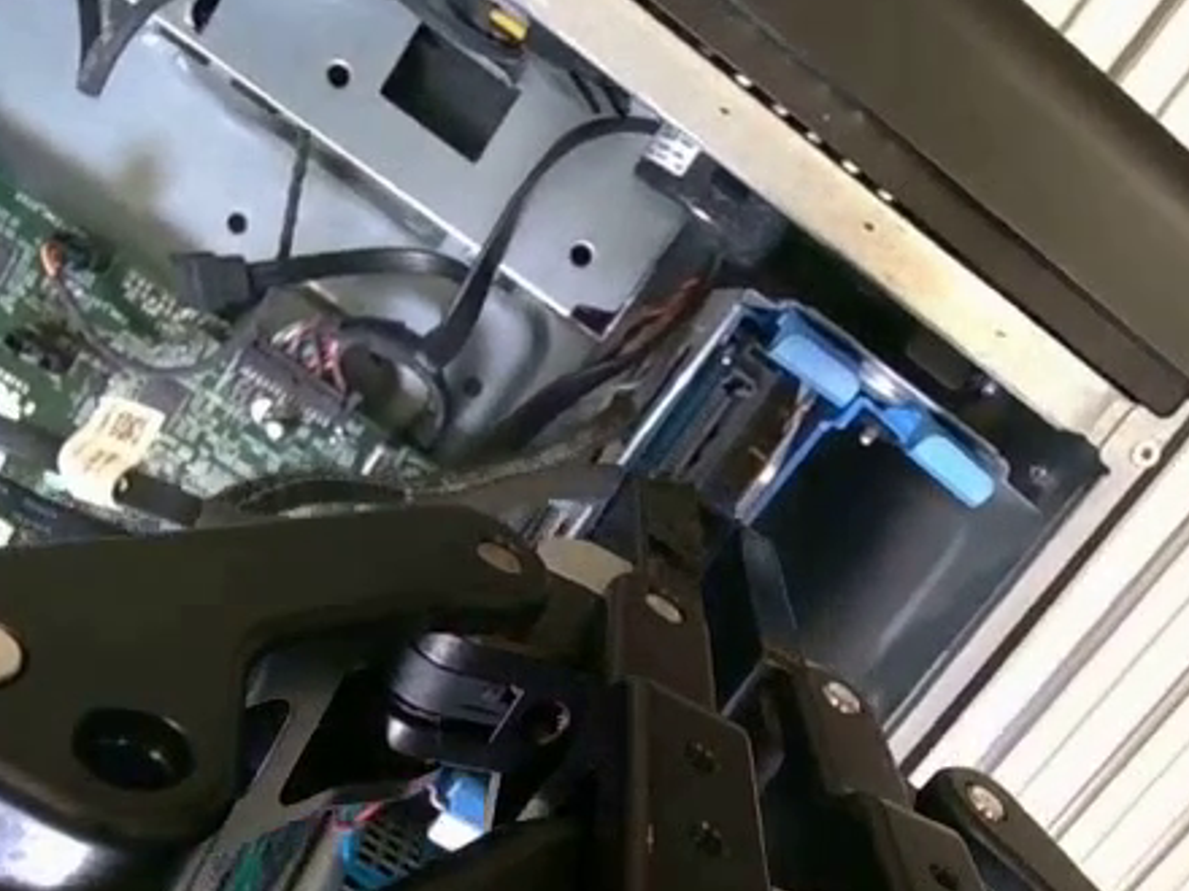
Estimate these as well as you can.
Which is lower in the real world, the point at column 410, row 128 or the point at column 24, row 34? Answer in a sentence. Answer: The one that's lower is the point at column 24, row 34.
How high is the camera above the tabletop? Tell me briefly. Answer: The lens's height over the tabletop is 33.8 cm.
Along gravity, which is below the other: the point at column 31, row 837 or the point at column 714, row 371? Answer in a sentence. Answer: Of the point at column 31, row 837 and the point at column 714, row 371, the point at column 714, row 371 is lower.
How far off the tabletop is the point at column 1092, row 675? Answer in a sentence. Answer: Relative to the tabletop, the height of the point at column 1092, row 675 is 0.0 cm.
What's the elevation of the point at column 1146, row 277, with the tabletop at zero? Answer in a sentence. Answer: The point at column 1146, row 277 is 16.6 cm above the tabletop.
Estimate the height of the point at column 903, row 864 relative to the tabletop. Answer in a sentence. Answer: The point at column 903, row 864 is 26.0 cm above the tabletop.
